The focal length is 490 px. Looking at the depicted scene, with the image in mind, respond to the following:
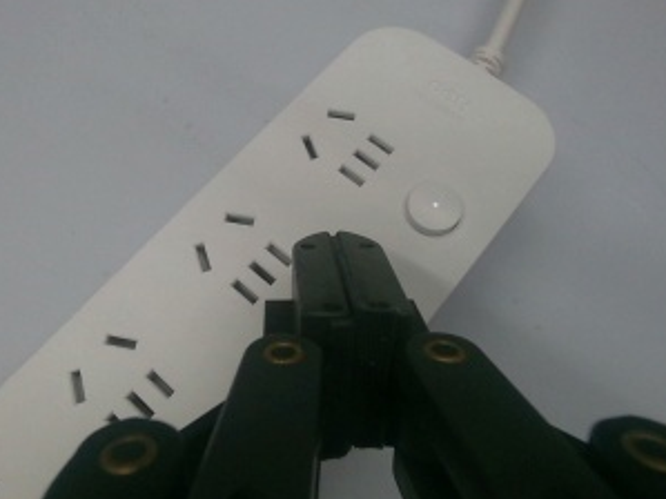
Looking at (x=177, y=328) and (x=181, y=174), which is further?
(x=181, y=174)

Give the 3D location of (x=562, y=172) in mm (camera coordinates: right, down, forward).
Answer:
(76, -26, 171)

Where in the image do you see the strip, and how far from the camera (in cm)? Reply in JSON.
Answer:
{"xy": [255, 277], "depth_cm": 11.8}

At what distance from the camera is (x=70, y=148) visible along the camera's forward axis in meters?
0.16

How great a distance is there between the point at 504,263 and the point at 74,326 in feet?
0.41

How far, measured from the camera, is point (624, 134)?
0.583 feet

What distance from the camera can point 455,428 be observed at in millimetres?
58

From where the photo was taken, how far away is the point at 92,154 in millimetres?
160

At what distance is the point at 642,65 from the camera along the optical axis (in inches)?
7.41

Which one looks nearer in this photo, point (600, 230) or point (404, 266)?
point (404, 266)

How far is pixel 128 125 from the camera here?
0.17 meters

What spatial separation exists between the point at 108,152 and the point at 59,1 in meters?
0.08

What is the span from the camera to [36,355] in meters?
0.11

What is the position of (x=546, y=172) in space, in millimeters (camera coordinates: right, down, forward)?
(71, -26, 170)

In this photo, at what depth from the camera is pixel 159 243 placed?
119mm

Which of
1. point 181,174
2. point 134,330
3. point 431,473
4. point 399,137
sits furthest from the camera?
point 181,174

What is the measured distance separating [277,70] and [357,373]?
135 millimetres

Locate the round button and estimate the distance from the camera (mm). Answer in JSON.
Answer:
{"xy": [433, 208], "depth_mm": 127}

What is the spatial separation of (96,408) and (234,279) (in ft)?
0.14
